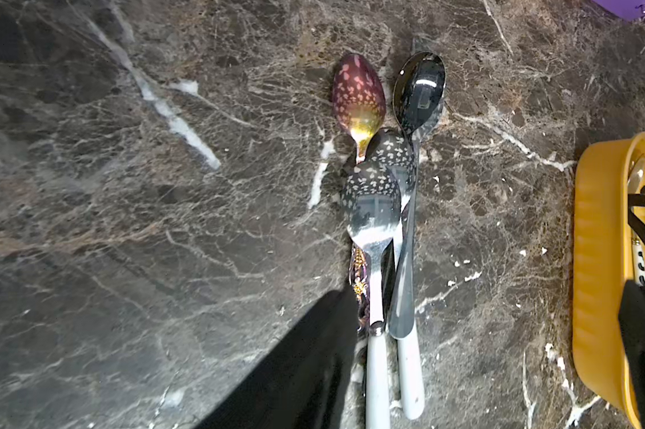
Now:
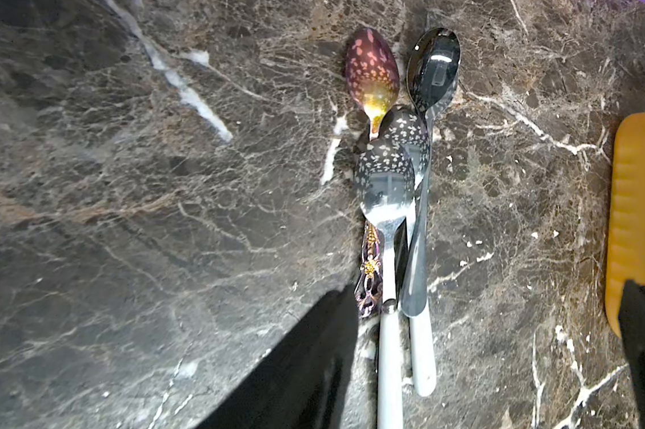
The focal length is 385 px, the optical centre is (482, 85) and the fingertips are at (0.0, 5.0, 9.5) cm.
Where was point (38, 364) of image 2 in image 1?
[23, 397]
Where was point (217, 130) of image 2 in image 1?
[206, 158]
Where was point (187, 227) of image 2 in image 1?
[174, 254]
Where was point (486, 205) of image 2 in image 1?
[473, 224]
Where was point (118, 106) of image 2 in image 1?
[108, 138]
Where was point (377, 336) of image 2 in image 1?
[364, 359]
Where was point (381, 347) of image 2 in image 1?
[368, 370]
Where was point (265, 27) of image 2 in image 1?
[253, 56]
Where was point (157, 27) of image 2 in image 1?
[148, 59]
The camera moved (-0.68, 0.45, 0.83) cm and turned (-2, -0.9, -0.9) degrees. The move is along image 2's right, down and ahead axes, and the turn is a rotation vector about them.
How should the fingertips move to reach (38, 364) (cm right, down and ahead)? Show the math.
Match in image 1: (23, 397)
Lens distortion: small
Corrected for the turn = (23, 397) rotated by (2, 0.9, 0.9) degrees = (45, 363)
Parallax in x = 45 − 38 = 7 px, too small to triangulate
Depth ≈ 15.2 cm
Right of the camera ≈ -17.6 cm
Down from the camera ≈ 10.4 cm
Offset = (right, down, depth) − fingertips = (-17.6, 10.4, 15.2) − (0.0, 5.0, 9.5) = (-17.6, 5.4, 5.7) cm
Between the fingers? no
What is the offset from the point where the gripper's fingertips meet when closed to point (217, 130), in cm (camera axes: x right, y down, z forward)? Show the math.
Match in image 1: (206, 158)
Lens distortion: small
Corrected for the turn = (206, 158) rotated by (2, 0.9, 0.9) degrees = (216, 139)
Parallax in y = 139 − 130 = 9 px, too small to triangulate
Depth ≈ 19.6 cm
Right of the camera = (x − centre x) × depth ÷ focal length = (217 − 482) × 19.6 ÷ 385 = -13.5 cm
Down from the camera = (y − centre y) × depth ÷ focal length = (130 − 85) × 19.6 ÷ 385 = 2.3 cm
Offset = (right, down, depth) − fingertips = (-13.5, 2.3, 19.6) − (0.0, 5.0, 9.5) = (-13.5, -2.7, 10.1) cm
Between the fingers? no
